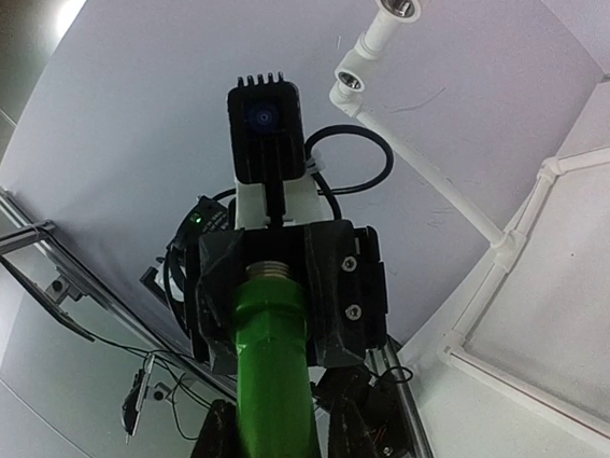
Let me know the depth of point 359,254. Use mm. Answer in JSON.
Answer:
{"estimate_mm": 189}
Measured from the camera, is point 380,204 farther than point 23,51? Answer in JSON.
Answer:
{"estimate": false}
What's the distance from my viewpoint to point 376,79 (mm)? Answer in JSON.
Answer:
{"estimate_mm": 624}
